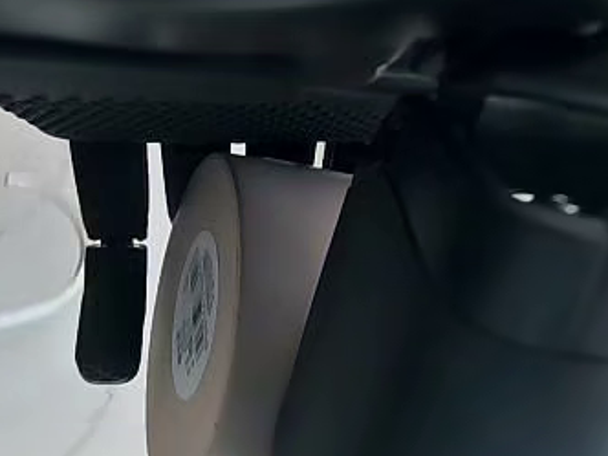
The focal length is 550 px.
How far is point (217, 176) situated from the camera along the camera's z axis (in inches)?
4.03

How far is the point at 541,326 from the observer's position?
5.6 cm

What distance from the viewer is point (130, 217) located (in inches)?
5.67

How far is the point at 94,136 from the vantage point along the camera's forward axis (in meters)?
0.103

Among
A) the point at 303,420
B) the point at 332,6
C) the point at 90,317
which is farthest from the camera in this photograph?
the point at 90,317

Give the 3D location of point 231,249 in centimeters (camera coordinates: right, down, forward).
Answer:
(-1.2, 0.4, 9.2)

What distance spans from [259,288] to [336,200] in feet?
0.071

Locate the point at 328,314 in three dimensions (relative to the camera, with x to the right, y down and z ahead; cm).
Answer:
(0.3, 1.2, 7.5)

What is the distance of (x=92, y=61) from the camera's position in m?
0.060

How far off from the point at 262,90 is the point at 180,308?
2.37 inches

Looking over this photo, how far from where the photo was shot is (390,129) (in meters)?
0.069

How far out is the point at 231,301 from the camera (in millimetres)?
90

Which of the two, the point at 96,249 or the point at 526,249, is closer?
the point at 526,249

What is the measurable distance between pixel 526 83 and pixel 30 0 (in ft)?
0.155

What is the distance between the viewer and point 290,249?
0.299 feet

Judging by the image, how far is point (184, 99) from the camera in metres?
0.074

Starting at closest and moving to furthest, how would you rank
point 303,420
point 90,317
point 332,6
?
1. point 332,6
2. point 303,420
3. point 90,317

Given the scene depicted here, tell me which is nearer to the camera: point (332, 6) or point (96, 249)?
point (332, 6)

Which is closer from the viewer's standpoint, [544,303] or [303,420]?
[544,303]

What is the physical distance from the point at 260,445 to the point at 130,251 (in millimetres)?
82

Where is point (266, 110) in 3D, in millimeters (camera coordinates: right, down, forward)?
(-6, -19, 89)
